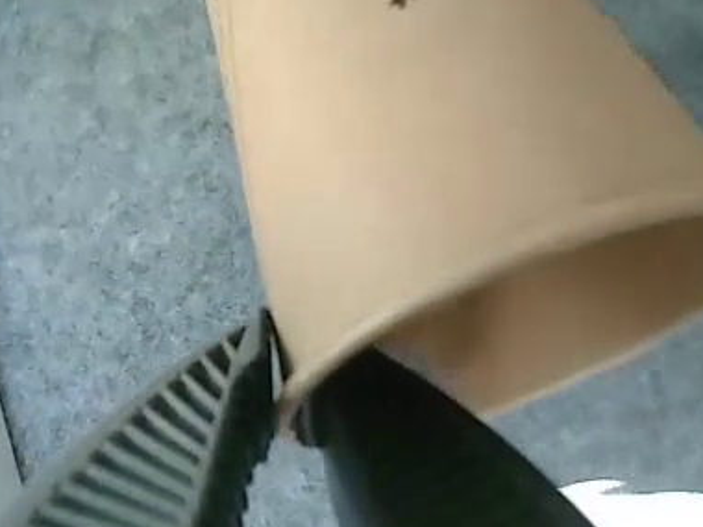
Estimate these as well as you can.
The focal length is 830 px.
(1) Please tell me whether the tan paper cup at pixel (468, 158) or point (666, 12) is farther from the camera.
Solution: Point (666, 12)
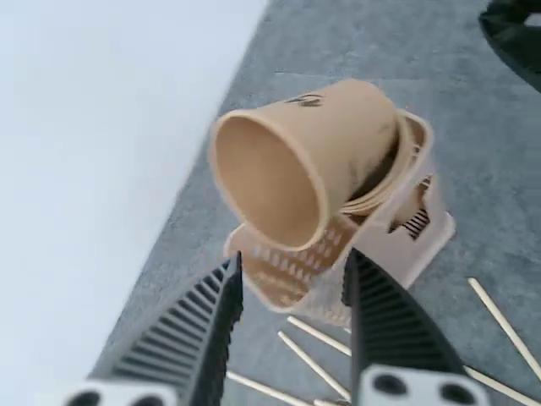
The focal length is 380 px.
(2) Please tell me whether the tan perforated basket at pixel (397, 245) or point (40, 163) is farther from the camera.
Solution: Point (40, 163)
